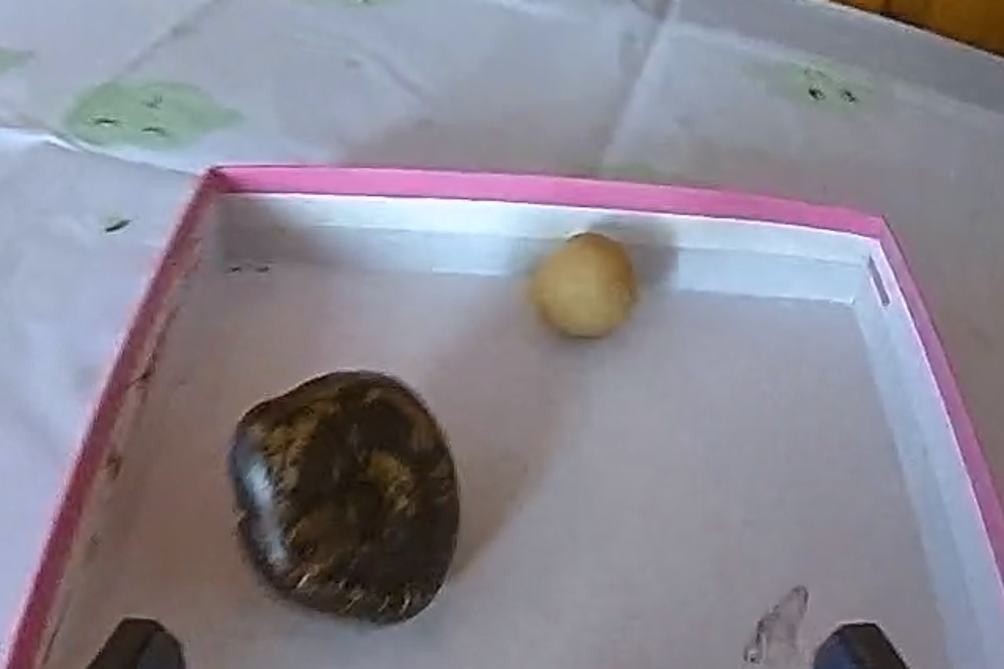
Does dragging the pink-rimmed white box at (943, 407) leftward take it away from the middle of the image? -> no
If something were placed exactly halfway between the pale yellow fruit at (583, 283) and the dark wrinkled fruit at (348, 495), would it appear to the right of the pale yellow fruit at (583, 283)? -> no
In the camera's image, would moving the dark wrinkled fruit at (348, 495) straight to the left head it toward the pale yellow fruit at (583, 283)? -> no
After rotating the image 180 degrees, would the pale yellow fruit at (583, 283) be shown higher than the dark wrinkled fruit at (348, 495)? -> no
